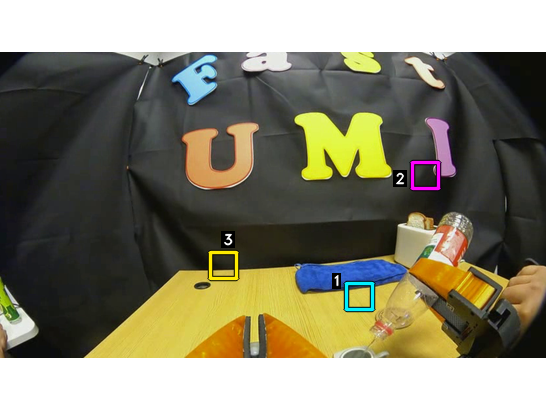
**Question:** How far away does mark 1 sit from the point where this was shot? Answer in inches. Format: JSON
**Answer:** {"result_in": 18.4}

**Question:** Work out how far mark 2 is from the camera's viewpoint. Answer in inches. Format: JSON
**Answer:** {"result_in": 26.8}

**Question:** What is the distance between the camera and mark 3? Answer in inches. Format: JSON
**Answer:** {"result_in": 29.3}

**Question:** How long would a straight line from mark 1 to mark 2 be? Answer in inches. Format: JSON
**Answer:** {"result_in": 24.0}

